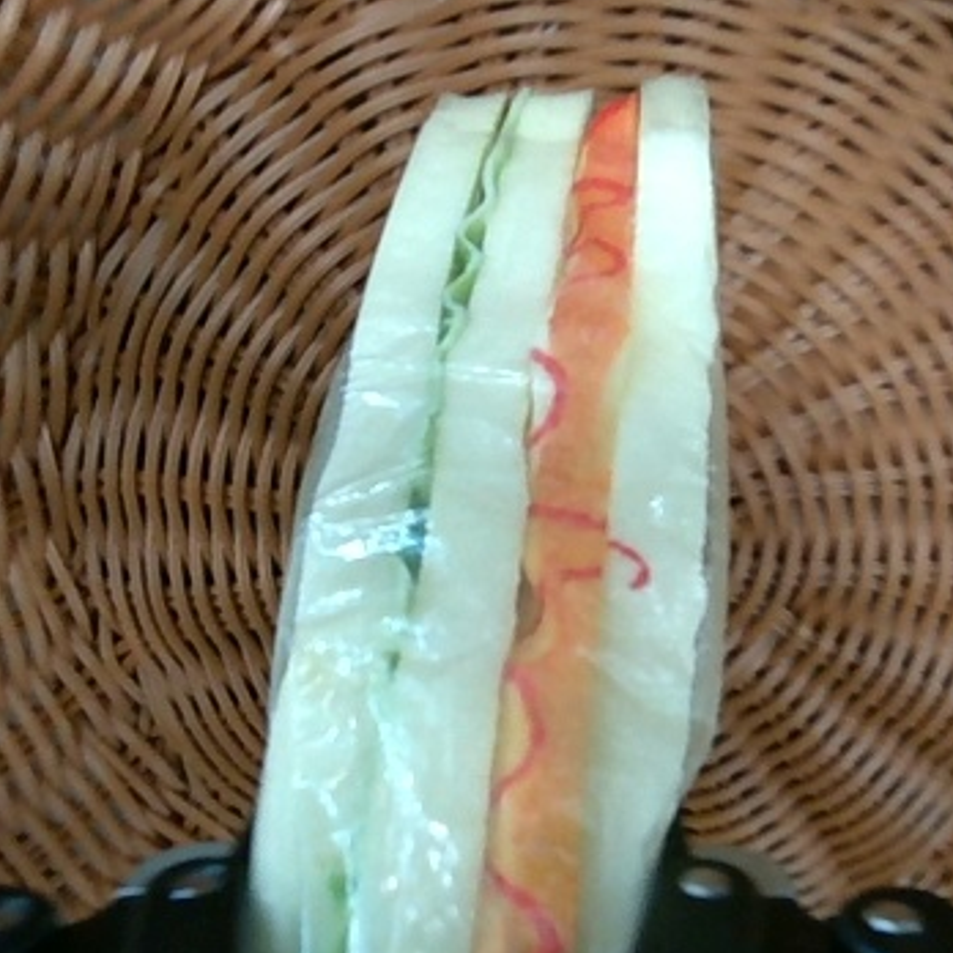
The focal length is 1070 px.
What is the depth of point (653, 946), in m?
0.103
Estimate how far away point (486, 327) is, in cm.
13.6
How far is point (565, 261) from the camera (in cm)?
14.0
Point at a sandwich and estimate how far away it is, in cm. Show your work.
Pixel: (499, 606)
Edges: (291, 563), (723, 616)
Size in pixels = √((723 − 291)² + (616 − 563)²) = 435 px
True size ≈ 5.3 cm
Distance from the camera = focal length × true size ÷ size in pixels = 1070 × 5.3 ÷ 435 = 13.0 cm
